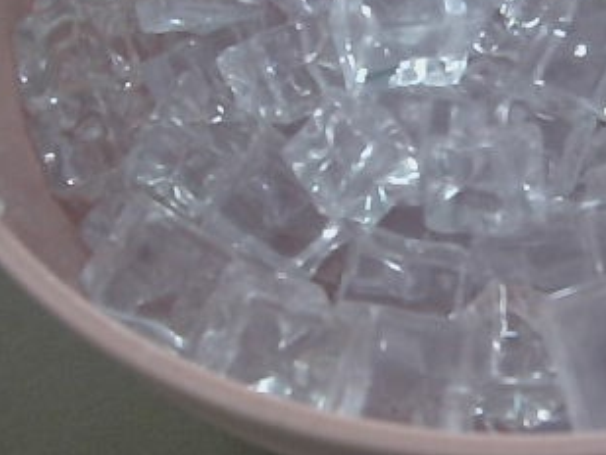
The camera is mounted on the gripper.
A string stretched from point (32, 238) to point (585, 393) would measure 9.2 cm.
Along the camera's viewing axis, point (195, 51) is 20.2 cm out.
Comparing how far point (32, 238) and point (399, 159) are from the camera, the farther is point (399, 159).
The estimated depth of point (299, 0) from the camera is 20.8 cm.
